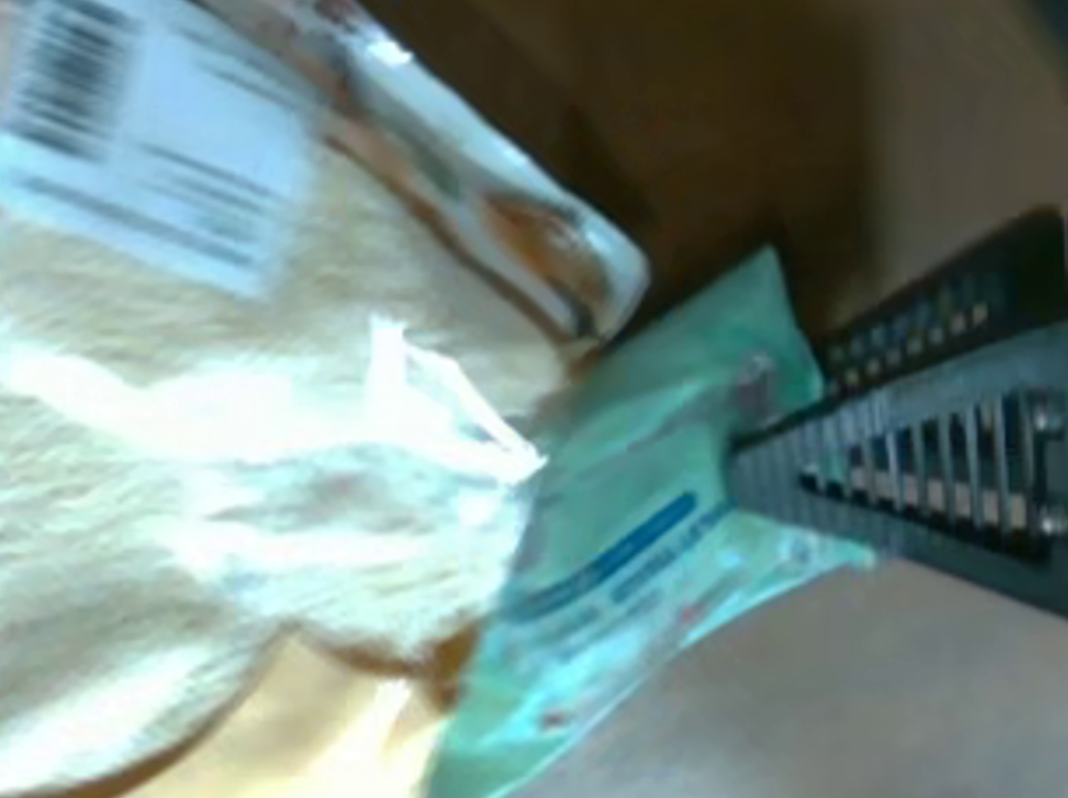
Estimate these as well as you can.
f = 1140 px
Side to side, the width of the white label at (159, 120) is about 4 centimetres.
